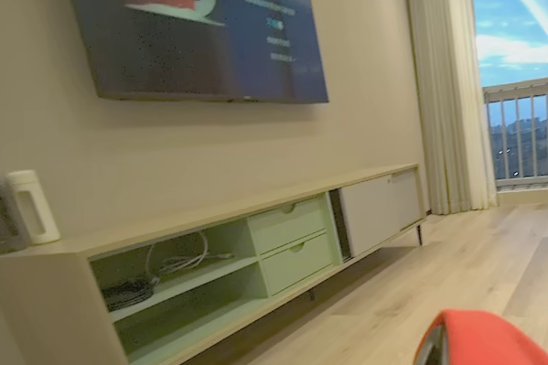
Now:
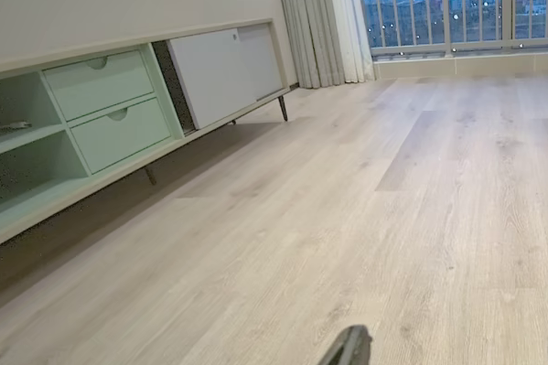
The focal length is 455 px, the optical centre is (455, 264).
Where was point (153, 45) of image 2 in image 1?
[329, 193]
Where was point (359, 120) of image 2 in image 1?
[483, 246]
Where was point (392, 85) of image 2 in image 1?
[513, 211]
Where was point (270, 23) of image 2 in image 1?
[416, 167]
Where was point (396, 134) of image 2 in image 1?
[518, 261]
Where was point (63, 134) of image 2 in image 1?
[256, 265]
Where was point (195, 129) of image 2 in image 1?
[351, 257]
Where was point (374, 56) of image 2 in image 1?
[498, 187]
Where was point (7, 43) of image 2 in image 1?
[224, 191]
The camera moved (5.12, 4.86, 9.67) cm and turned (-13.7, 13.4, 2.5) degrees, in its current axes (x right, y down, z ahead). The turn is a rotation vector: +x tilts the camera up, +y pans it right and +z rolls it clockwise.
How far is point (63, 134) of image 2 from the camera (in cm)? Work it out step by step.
Same point in image 1: (256, 265)
Lens distortion: too large to triangulate
Estimated depth ≈ 125.1 cm
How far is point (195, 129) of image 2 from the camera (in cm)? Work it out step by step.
Same point in image 1: (351, 257)
Lens distortion: small
Corrected for the turn = (351, 257) rotated by (13.7, -13.4, -2.5) degrees = (221, 147)
Disparity in x = 221 − 195 = 26 px
Pixels from centre = 221 − 455 = -234 px
Depth = (focal length × move right − pixels from centre × move ahead) / disparity = (455 × 5.12 − (-234) × 9.67) / 26 = (2329.6 − (-2262.78)) / 26 = 4592.38 / 26 = 176.6 cm
